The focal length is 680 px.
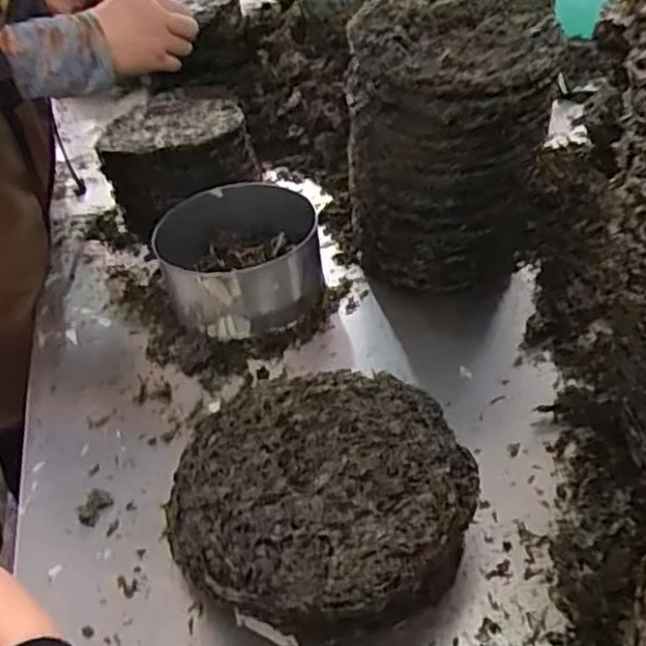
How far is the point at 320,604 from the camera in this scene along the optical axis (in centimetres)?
41.1

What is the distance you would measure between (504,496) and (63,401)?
0.460 m

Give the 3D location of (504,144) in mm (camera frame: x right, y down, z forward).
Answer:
(174, -171, 651)

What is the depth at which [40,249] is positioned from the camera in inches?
34.91

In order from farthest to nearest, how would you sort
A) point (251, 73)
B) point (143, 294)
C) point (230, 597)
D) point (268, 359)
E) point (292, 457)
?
point (251, 73)
point (143, 294)
point (268, 359)
point (292, 457)
point (230, 597)

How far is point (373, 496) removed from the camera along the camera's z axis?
468 mm

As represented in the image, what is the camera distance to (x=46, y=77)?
2.175 ft

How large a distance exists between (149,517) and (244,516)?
177 mm

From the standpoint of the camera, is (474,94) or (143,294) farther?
(143,294)

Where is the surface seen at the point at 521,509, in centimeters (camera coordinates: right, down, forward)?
(16.2, 15.2, 55.6)

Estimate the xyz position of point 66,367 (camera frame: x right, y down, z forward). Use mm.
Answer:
(-294, 51, 778)

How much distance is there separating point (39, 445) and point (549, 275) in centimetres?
58.1

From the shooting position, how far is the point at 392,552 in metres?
0.429

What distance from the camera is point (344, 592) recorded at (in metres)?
0.415

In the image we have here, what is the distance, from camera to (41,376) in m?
0.776

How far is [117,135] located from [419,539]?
742 mm

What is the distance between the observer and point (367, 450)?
19.67 inches

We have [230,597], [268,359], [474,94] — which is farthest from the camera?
[268,359]

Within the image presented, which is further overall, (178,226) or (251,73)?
(251,73)

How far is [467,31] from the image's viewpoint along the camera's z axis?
656 millimetres

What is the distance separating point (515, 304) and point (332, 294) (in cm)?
21.0

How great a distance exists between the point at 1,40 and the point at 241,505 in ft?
1.615

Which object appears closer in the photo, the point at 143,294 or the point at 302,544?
the point at 302,544
